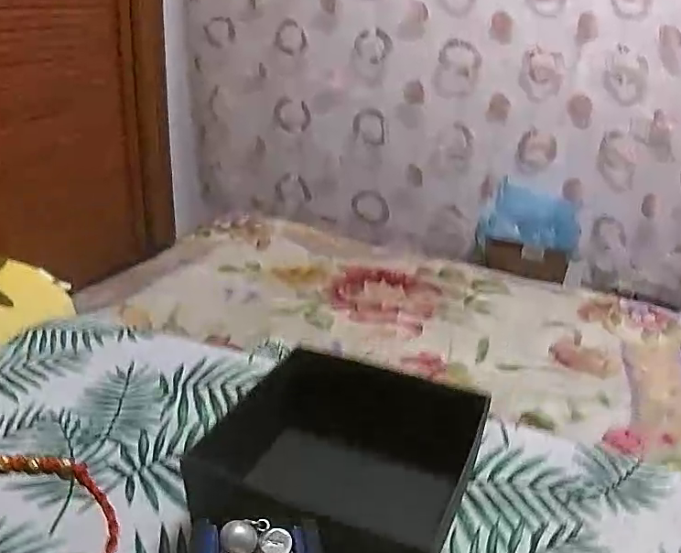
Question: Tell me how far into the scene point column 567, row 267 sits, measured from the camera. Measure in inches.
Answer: 75.4 in

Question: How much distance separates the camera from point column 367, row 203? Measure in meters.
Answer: 2.241 m

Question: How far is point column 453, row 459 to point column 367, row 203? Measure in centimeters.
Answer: 195.9 cm

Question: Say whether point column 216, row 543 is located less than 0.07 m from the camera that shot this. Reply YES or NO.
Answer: NO

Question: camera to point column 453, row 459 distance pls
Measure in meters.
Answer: 0.323 m

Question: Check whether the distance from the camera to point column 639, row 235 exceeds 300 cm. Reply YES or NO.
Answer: NO

